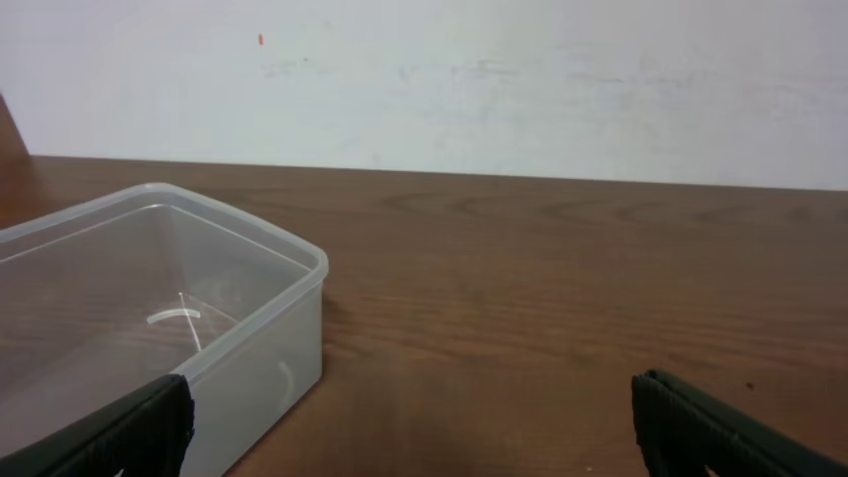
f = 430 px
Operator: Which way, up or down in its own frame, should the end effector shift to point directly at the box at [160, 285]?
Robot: down
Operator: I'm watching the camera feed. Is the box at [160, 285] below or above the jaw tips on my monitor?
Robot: above
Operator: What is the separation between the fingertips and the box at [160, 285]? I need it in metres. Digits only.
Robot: 0.339
